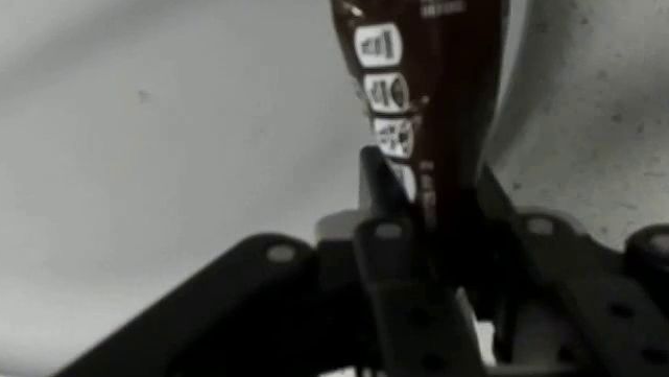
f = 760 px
[request] how far away is point (89, 84) from the camera in this shot
(Unit: centimeters) No need to be exact. Tell me briefly.
[reply] Close to 22 cm.
[request] Which of point (589, 46) and point (369, 285) is at the front, depth-wise? Tell me briefly.
[reply] Closer: point (369, 285)
[request] I'd like to know how much farther point (102, 181) is than point (395, 368) from where the camera is. (Unit: centimeters) No need to be exact. Tell me briefly.
[reply] Around 14 cm deeper.
[request] Quick one: point (120, 333) or point (21, 314), which is farther out from the camera? Tell me briefly.
[reply] Point (21, 314), I'd say.
[request] Estimate the true distance between point (102, 181) and point (369, 285). (Unit: centimeters) No need to be exact. Tell me briefly.
[reply] About 15 cm apart.
[request] Measure point (89, 84) to point (21, 314), straight line. (Unit: centimeters) No need to be exact. Tell me briefly.
[reply] Around 8 cm.
